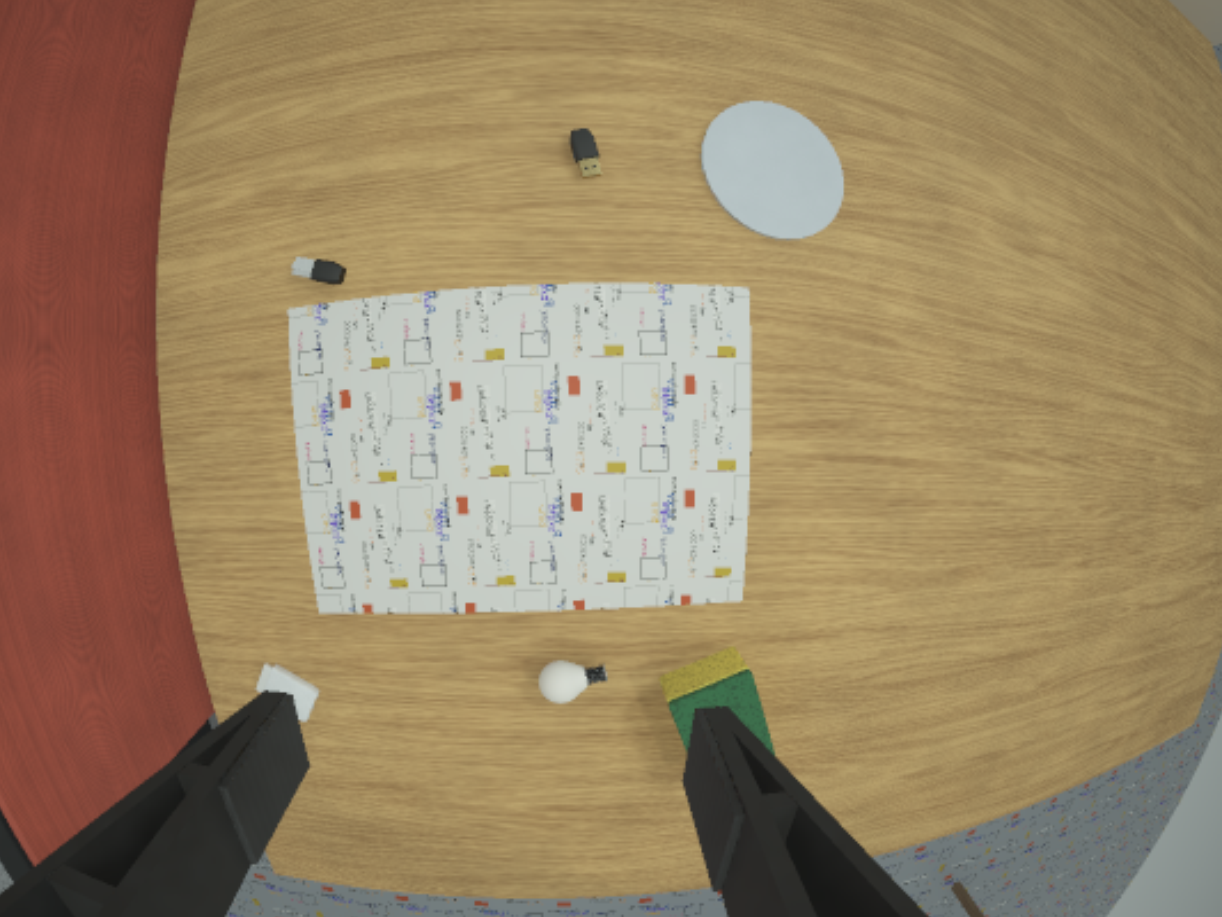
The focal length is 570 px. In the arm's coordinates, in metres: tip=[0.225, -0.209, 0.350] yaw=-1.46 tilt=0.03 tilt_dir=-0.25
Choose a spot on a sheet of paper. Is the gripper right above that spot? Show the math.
Sheet of paper: at (523, 448)
Where the gripper would land: (531, 476)
Offset right in the image ≈ -0.005 m
Offset up in the image ≈ 0.018 m
Image right, in the arm's axes = (cos(yaw), sin(yaw)) = (cos(-1.46), sin(-1.46)) = (0.111, -0.994)
Image up, in the arm's axes = (-sin(yaw), cos(yaw)) = (0.994, 0.111)
Move = offset right · image right + offset up · image up = -0.005 · (0.111, -0.994) + 0.018 · (0.994, 0.111) = (0.017, 0.007) m
Target = tip + move = (0.225, -0.209) + (0.017, 0.007) = (0.242, -0.202) m
Distance to move = √(0.017² + 0.007²) = 0.018 m
Lined up (within 0.02 m)? 0.018 < 0.02, so yes
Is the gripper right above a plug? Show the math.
Plug: at (319, 271)
Where the gripper would land: (531, 476)
Offset right in the image ≈ -0.134 m
Offset up in the image ≈ 0.132 m
Image right, in the arm's axes = (cos(yaw), sin(yaw)) = (cos(-1.46), sin(-1.46)) = (0.111, -0.994)
Image up, in the arm's axes = (-sin(yaw), cos(yaw)) = (0.994, 0.111)
Move = offset right · image right + offset up · image up = -0.134 · (0.111, -0.994) + 0.132 · (0.994, 0.111) = (0.116, 0.148) m
Target = tip + move = (0.225, -0.209) + (0.116, 0.148) = (0.341, -0.061) m
Distance to move = √(0.116² + 0.148²) = 0.188 m
Lined up (within 0.02 m)? 0.188 ≥ 0.02, so no
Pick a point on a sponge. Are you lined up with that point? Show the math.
Sponge: at (716, 688)
Where the gripper would land: (531, 476)
Offset right in the image ≈ 0.120 m
Offset up in the image ≈ -0.130 m
Image right, in the arm's axes = (cos(yaw), sin(yaw)) = (cos(-1.46), sin(-1.46)) = (0.111, -0.994)
Image up, in the arm's axes = (-sin(yaw), cos(yaw)) = (0.994, 0.111)
Move = offset right · image right + offset up · image up = 0.120 · (0.111, -0.994) + (-0.130) · (0.994, 0.111) = (-0.116, -0.134) m
Target = tip + move = (0.225, -0.209) + (-0.116, -0.134) = (0.109, -0.343) m
Distance to move = √((-0.116)² + (-0.134)²) = 0.177 m
Lined up (within 0.02 m)? 0.177 ≥ 0.02, so no
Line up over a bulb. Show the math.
Bulb: at (567, 679)
Where the gripper would land: (531, 476)
Offset right in the image ≈ 0.024 m
Offset up in the image ≈ -0.129 m
Image right, in the arm's axes = (cos(yaw), sin(yaw)) = (cos(-1.46), sin(-1.46)) = (0.111, -0.994)
Image up, in the arm's axes = (-sin(yaw), cos(yaw)) = (0.994, 0.111)
Move = offset right · image right + offset up · image up = 0.024 · (0.111, -0.994) + (-0.129) · (0.994, 0.111) = (-0.126, -0.038) m
Target = tip + move = (0.225, -0.209) + (-0.126, -0.038) = (0.099, -0.247) m
Distance to move = √((-0.126)² + (-0.038)²) = 0.132 m
Lined up before moving (within 0.02 m)? 0.132 ≥ 0.02, so no
